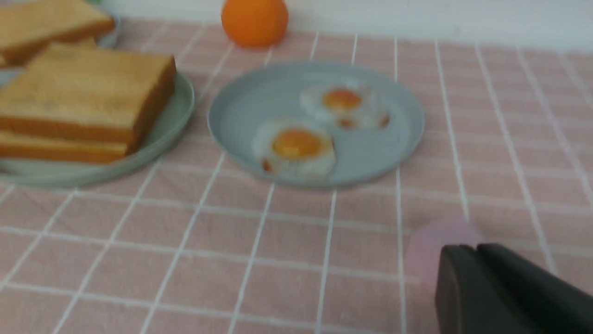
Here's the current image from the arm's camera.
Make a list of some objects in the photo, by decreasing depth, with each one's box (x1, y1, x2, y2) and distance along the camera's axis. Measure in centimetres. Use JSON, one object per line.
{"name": "orange fruit", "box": [221, 0, 289, 48], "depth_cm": 46.2}
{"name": "toasted bread slice", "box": [0, 0, 115, 65], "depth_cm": 44.0}
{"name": "fried egg", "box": [300, 84, 390, 130], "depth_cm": 38.8}
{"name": "gray round plate", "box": [208, 63, 424, 188], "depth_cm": 38.3}
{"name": "gray round plate", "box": [0, 71, 195, 187], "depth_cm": 36.9}
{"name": "fried egg", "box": [252, 118, 336, 178], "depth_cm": 33.8}
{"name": "toasted bread slice", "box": [0, 44, 177, 148], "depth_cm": 33.1}
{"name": "toasted bread slice", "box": [0, 131, 130, 164], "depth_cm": 32.4}
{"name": "pink object", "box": [404, 216, 484, 294], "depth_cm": 23.7}

